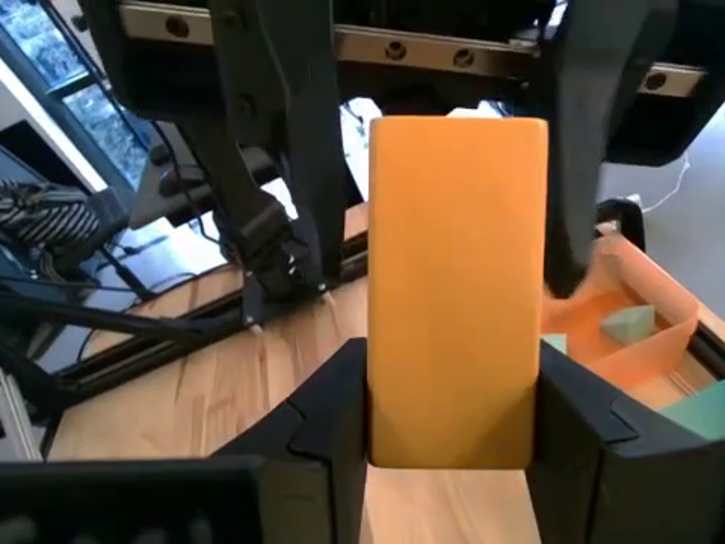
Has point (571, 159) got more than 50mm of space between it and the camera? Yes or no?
yes
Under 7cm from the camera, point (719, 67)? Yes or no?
no
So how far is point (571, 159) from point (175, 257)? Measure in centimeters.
255.2cm
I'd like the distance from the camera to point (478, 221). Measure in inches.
3.2in
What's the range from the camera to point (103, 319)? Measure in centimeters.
65.4cm
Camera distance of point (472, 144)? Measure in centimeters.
8.0cm
